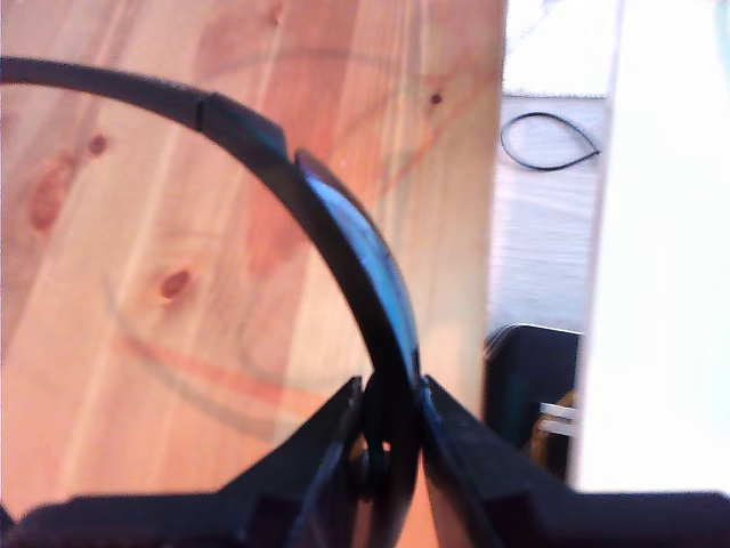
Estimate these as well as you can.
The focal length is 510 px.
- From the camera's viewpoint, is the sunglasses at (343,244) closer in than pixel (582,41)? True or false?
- true
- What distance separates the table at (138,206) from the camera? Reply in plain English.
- The table at (138,206) sits 27.4 centimetres from the camera.
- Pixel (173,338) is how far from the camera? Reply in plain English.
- Pixel (173,338) lies at roughly 24.6 centimetres from the camera.
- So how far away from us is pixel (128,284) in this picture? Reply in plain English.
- Seen from the camera, pixel (128,284) lies at a depth of 25.9 centimetres.
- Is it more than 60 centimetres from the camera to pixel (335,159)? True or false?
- false
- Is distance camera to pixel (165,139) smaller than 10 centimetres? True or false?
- false
